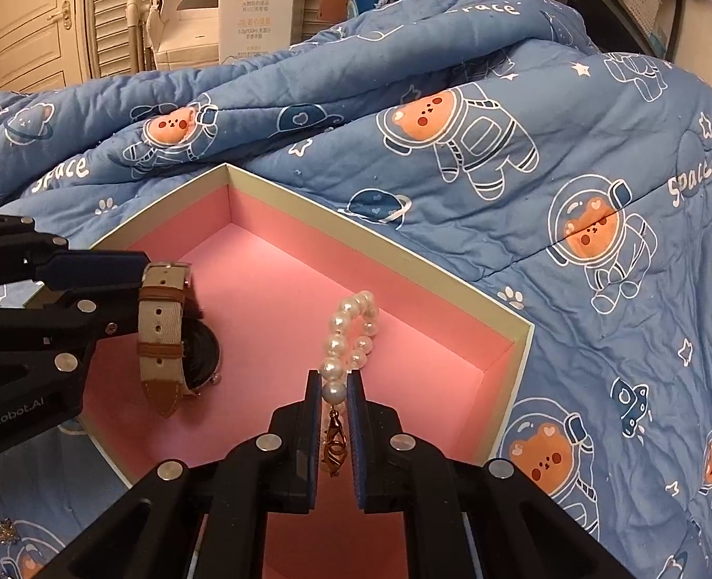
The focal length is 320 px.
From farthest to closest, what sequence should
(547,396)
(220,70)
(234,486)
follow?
(220,70), (547,396), (234,486)

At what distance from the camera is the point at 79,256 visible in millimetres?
97

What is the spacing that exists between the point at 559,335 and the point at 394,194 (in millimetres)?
161

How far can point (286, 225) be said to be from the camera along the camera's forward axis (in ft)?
0.61

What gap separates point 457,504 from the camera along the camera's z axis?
0.184ft

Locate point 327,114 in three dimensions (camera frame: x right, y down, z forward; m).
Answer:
(-0.020, -0.140, 0.231)

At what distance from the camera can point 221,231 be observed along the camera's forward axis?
209 millimetres

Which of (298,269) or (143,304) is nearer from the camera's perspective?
(143,304)

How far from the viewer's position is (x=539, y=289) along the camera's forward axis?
0.21 metres

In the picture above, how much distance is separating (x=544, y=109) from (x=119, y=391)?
0.988ft

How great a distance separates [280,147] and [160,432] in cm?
22.9

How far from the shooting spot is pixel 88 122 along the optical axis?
17.8 cm

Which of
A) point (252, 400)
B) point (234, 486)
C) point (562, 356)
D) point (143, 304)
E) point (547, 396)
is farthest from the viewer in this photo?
point (562, 356)

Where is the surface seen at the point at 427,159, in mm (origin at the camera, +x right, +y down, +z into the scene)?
(50, -90, 208)

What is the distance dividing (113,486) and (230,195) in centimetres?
18.6

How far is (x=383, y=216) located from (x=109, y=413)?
0.22 metres

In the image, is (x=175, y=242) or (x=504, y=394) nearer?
(x=504, y=394)

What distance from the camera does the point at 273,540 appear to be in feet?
0.33

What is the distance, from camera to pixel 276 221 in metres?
0.19

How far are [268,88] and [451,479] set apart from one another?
26.0 cm

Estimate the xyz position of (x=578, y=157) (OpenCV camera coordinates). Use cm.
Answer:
(15.7, -9.2, 17.2)

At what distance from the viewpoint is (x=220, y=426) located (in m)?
0.13

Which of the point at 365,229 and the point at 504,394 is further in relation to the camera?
the point at 365,229
